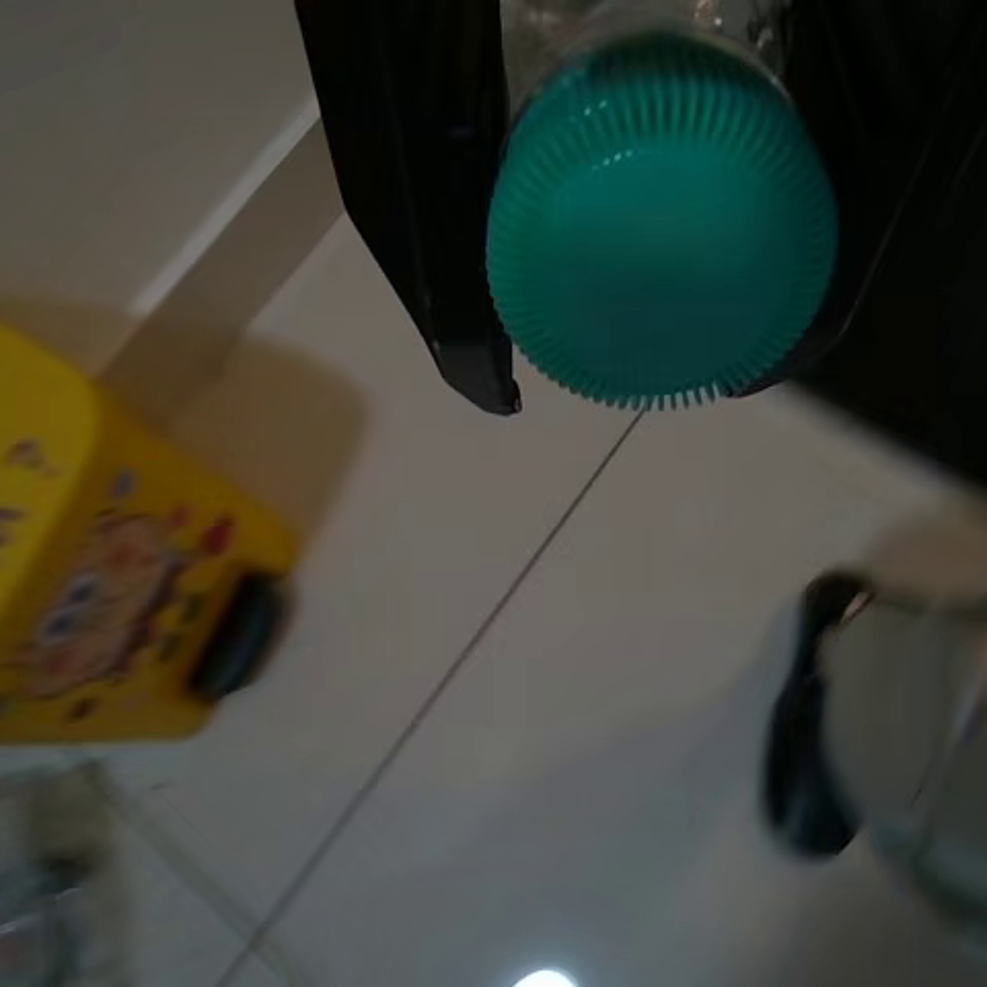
**Question:** Compared to 6 centimetres, is the green ribbed cap at (661, 214) wider? Answer yes or no.
**Answer:** No.

**Question:** Please report the distance between the lens and the green ribbed cap at (661, 214). No need to be exact. Don't use digits.
**Answer:** Six centimetres.

